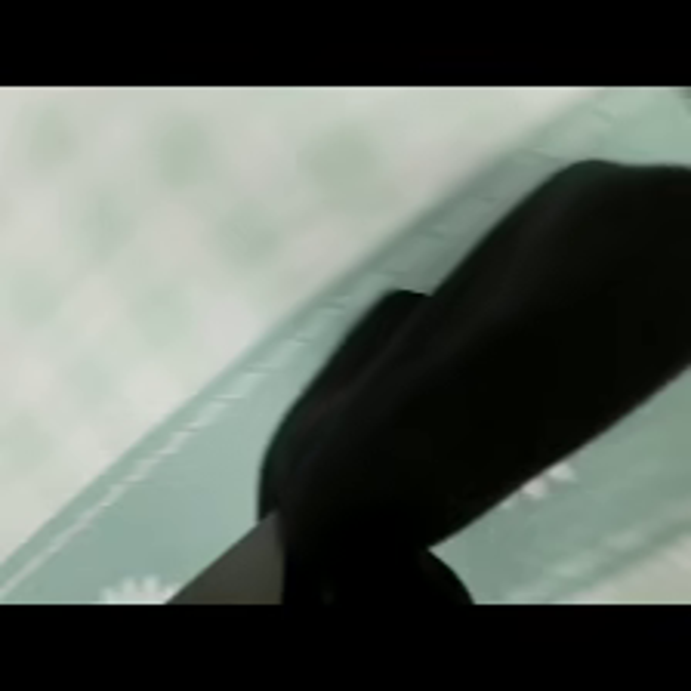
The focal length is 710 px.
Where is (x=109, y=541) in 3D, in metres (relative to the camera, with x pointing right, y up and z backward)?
(-0.151, -0.125, -0.562)

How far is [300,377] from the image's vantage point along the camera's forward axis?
49.0cm

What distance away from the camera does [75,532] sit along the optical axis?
1.866ft

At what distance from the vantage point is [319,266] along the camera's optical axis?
47.6 cm

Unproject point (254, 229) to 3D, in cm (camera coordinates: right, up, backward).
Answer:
(-3.1, 10.7, -48.8)

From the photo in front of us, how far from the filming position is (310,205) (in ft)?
1.542

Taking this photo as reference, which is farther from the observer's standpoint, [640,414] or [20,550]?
[20,550]

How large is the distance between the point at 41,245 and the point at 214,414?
0.185m

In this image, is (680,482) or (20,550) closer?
(680,482)

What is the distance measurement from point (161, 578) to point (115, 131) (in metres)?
0.338

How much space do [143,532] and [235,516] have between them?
8.1cm

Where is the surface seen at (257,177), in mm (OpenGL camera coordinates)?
(-29, 140, -480)

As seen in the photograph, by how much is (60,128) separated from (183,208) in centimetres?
11.3

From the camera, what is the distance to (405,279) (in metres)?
0.456

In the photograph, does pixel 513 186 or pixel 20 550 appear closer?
pixel 513 186

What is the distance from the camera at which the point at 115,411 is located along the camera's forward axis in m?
0.542

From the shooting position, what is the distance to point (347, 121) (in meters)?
0.454

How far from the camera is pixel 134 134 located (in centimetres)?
49.9

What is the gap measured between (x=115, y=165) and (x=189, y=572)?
309 mm

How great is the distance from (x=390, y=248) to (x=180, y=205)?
0.504ft

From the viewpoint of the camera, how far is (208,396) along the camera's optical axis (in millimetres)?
515
